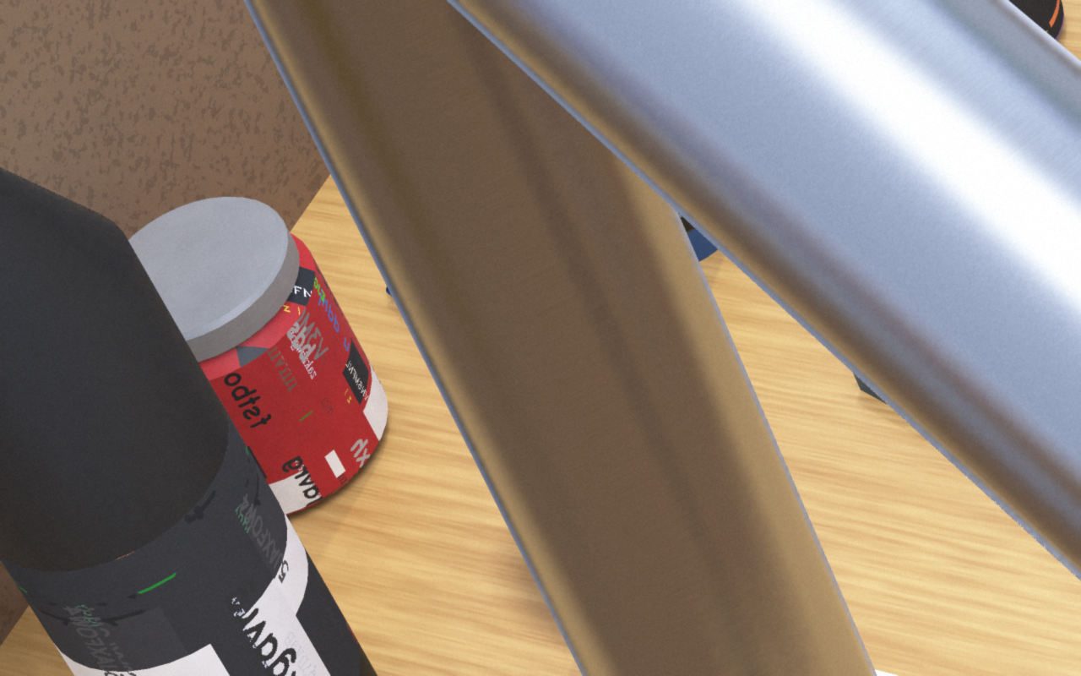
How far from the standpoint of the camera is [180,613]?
1.445 m

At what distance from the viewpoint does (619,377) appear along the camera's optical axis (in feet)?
3.286

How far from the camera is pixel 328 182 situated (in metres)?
1.785

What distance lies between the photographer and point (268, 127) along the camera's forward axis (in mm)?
1753

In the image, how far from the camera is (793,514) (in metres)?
1.069

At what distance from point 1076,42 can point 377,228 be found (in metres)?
0.750

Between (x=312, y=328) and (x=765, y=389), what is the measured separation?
16.5 centimetres

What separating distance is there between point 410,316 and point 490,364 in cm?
2.3

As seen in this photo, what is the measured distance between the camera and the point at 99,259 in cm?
139.0

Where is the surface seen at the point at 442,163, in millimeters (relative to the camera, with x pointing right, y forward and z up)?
(-21, 951, 37)

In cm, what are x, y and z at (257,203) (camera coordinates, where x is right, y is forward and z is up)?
(-10.3, 162.8, 4.9)

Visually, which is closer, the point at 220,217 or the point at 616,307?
the point at 616,307

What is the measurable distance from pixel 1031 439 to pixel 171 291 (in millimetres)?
898

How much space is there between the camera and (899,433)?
1.567m

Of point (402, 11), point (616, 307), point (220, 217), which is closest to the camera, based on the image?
point (402, 11)

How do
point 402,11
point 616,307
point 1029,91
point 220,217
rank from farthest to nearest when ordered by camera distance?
point 220,217
point 616,307
point 402,11
point 1029,91

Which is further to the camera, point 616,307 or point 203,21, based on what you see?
point 203,21

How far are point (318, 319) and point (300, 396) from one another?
0.029 metres

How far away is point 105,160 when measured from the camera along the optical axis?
1.675 m

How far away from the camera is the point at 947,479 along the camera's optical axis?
1.542 meters

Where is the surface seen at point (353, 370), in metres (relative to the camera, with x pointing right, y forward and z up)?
(-0.069, 1.638, -0.012)

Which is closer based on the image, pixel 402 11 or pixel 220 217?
pixel 402 11

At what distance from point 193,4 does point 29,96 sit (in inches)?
3.86
